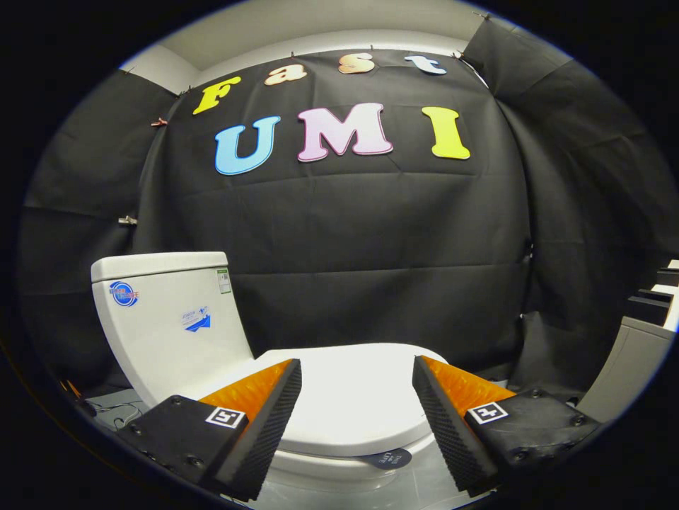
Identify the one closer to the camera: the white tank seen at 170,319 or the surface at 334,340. white tank seen at 170,319
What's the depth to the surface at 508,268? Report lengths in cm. 70.1
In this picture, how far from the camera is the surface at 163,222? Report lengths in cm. 85.9
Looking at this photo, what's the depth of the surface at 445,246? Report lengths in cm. 73.5
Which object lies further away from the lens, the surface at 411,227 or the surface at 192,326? surface at 411,227
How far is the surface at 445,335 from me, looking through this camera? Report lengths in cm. 72.5
